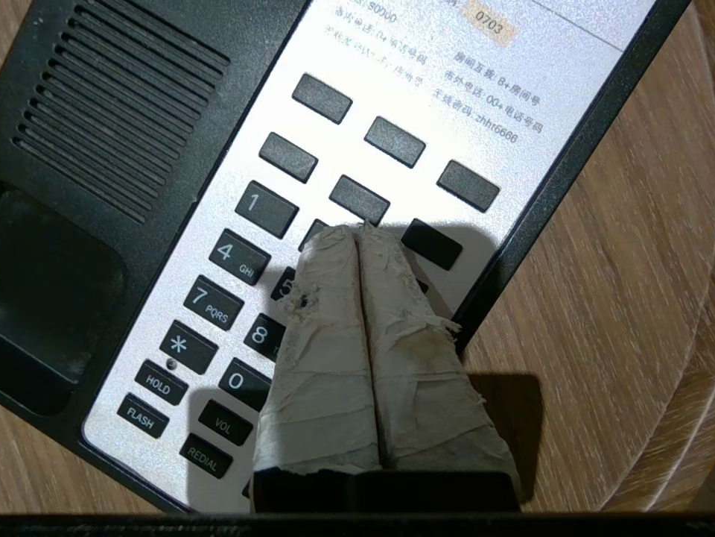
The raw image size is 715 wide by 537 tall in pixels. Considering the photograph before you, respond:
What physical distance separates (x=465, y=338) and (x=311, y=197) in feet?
0.18

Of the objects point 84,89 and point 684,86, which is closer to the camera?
point 84,89

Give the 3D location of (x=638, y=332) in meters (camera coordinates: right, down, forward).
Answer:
(0.098, 0.023, 0.178)

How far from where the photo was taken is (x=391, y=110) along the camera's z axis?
0.12m

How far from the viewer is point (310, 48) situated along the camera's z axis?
0.12 m

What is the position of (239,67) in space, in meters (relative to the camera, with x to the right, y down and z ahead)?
(-0.030, -0.051, 0.120)

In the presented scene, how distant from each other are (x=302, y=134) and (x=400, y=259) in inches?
1.71

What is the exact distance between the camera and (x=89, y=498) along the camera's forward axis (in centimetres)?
16.8

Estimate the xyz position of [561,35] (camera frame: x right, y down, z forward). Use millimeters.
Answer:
(50, -57, 123)

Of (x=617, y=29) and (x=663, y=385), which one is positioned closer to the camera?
(x=617, y=29)

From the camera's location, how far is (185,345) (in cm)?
13.1

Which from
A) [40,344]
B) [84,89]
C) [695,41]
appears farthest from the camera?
[695,41]

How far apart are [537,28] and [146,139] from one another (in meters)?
0.10

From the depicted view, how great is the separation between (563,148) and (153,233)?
10.9cm

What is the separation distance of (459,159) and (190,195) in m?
0.07

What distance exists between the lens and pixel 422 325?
0.09 meters

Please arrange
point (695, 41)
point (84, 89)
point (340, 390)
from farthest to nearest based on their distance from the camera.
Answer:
point (695, 41) > point (84, 89) > point (340, 390)

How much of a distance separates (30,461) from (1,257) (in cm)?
8.1

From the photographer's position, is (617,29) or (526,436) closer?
(617,29)

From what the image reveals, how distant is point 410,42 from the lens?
12.2 cm

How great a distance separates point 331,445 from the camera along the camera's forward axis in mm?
72

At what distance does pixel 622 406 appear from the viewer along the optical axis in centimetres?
17.7

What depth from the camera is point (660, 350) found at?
0.18 metres
